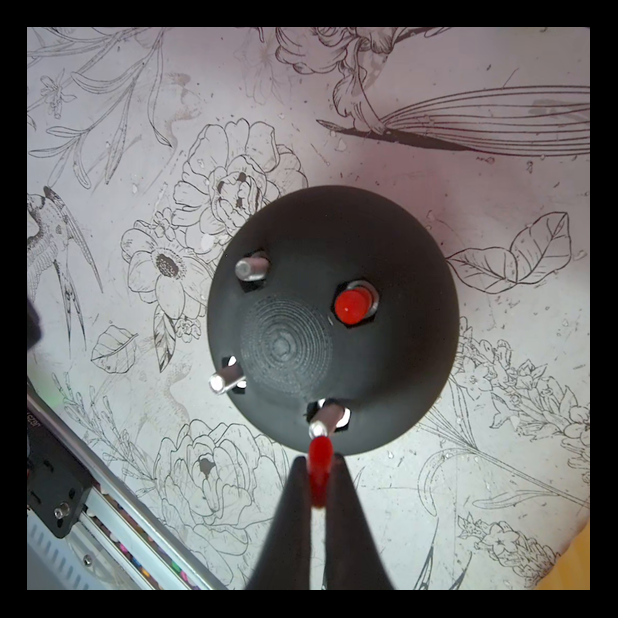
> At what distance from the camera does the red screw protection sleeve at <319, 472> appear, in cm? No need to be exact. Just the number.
9
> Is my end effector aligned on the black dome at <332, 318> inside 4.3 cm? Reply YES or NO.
YES
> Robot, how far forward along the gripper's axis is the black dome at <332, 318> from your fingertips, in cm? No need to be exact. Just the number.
4
